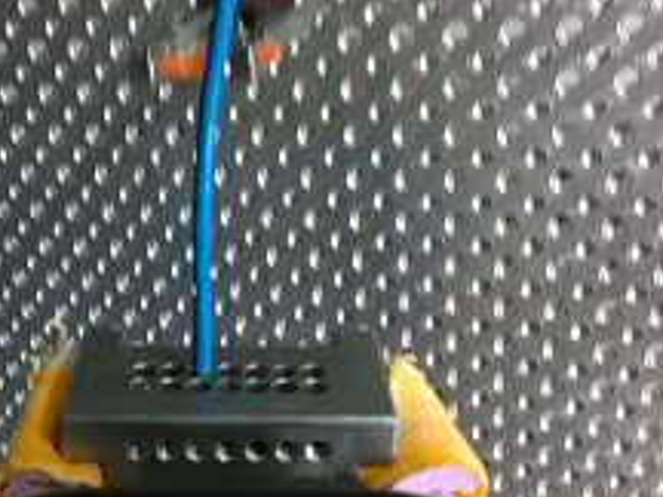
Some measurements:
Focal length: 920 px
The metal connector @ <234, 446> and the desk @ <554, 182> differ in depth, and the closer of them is the metal connector.
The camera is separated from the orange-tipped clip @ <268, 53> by 0.38 m.
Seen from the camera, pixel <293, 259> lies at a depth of 0.42 m.
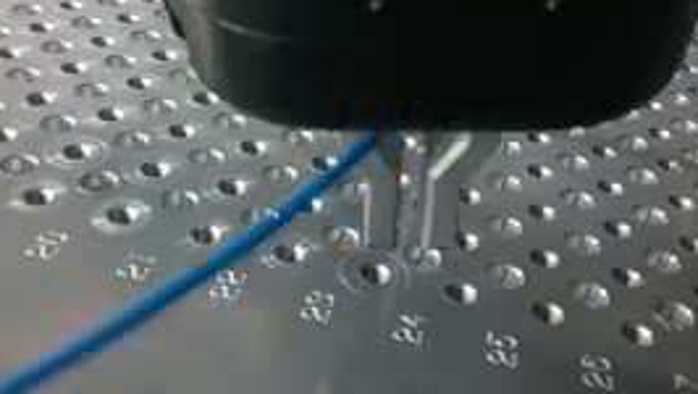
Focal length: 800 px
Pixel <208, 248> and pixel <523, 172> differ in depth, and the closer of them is pixel <208, 248>.
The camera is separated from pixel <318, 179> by 0.21 m.
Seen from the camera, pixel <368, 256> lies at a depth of 0.19 m.
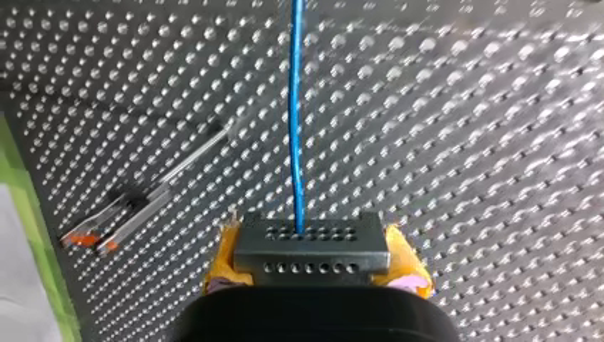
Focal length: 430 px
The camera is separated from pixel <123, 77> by 0.37 m.
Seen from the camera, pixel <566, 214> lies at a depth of 0.31 m.
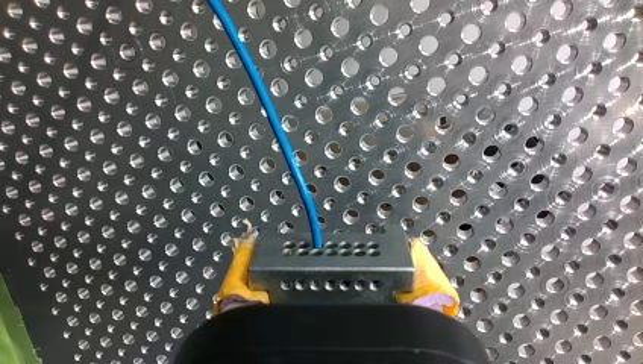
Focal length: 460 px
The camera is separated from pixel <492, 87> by 0.23 m.
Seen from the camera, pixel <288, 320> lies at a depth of 0.08 m.
